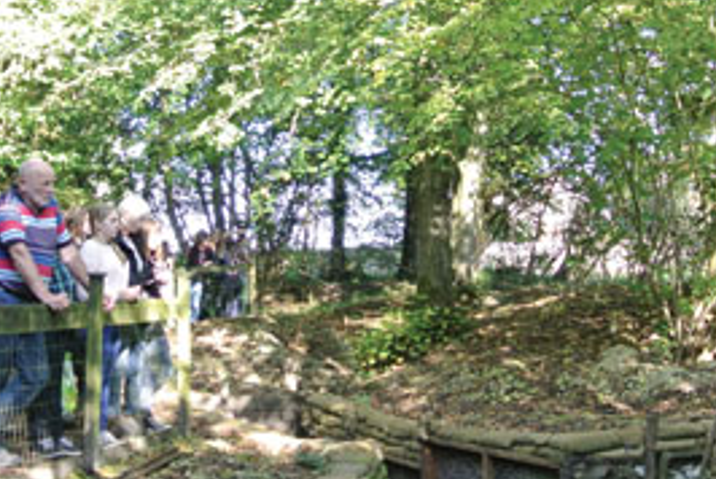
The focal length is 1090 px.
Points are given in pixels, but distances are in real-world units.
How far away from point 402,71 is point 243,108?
9.70ft

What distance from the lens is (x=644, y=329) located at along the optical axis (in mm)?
12661

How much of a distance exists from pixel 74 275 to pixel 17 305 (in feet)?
3.88

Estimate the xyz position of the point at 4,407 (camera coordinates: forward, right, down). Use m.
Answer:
(5.96, -1.99, 0.94)

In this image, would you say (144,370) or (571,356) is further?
(571,356)

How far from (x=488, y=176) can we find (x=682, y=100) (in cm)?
588

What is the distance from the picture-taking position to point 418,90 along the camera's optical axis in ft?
39.6

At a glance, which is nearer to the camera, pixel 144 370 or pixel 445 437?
pixel 144 370

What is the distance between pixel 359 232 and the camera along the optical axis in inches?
908

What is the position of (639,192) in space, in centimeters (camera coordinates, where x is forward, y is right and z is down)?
(1163, 291, -47)

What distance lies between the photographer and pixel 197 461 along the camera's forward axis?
25.0ft

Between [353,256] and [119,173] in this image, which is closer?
[119,173]

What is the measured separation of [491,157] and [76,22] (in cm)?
562

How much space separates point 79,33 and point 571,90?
6023mm

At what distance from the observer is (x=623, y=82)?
10.7 m

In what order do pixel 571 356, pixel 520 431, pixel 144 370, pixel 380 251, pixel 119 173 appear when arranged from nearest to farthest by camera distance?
pixel 144 370 < pixel 520 431 < pixel 571 356 < pixel 119 173 < pixel 380 251

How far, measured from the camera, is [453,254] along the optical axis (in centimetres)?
1497

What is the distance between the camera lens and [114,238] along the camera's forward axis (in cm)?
801

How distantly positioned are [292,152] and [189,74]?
1572 millimetres

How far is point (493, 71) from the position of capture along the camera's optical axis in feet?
35.0

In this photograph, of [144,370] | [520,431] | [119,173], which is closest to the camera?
[144,370]

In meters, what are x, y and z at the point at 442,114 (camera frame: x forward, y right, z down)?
(11.24, 0.84, -1.25)

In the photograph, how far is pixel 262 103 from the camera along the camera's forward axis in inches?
496
